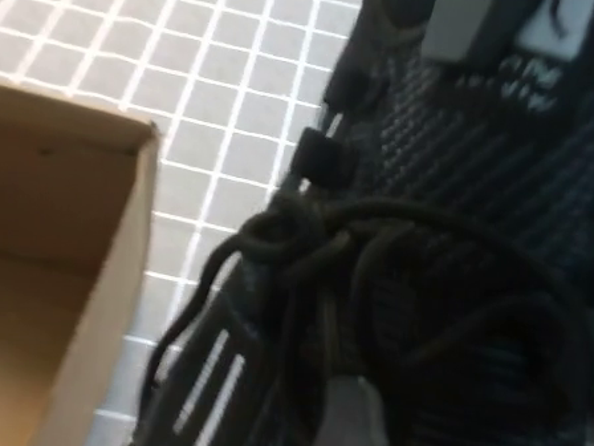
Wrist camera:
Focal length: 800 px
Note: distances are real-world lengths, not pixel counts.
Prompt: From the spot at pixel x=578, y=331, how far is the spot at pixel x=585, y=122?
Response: 4 cm

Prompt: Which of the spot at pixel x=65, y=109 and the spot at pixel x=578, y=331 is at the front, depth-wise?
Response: The spot at pixel x=578, y=331

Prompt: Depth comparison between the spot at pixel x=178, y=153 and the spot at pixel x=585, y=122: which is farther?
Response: The spot at pixel x=178, y=153

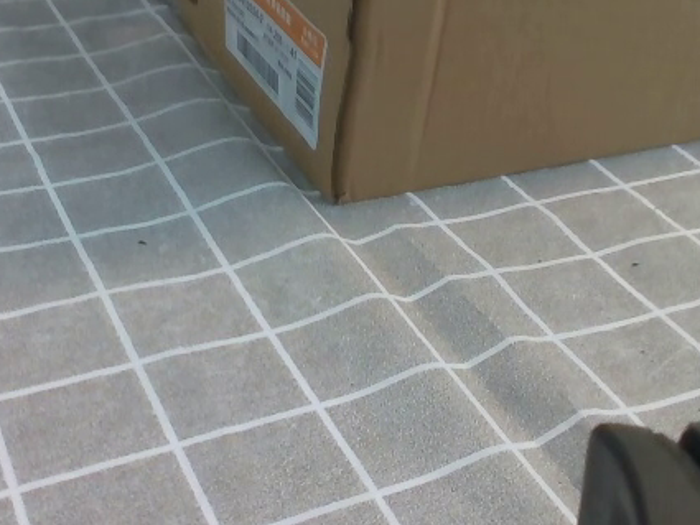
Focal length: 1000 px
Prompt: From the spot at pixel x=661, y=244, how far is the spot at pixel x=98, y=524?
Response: 26 cm

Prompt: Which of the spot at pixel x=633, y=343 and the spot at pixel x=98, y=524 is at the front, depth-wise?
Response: The spot at pixel x=98, y=524

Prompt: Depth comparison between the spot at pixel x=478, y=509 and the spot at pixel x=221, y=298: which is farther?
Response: The spot at pixel x=221, y=298

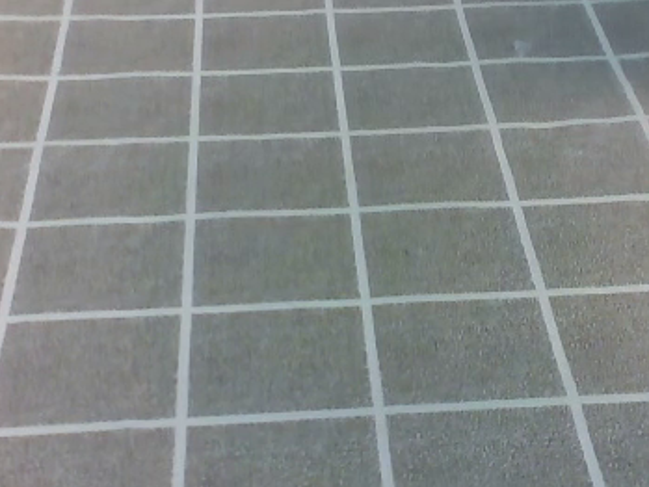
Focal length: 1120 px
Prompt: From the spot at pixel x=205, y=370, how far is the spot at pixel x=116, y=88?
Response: 14 cm

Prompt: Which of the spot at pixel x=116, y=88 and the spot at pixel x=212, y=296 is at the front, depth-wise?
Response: The spot at pixel x=212, y=296

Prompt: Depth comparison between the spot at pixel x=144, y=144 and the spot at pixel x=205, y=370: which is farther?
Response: The spot at pixel x=144, y=144

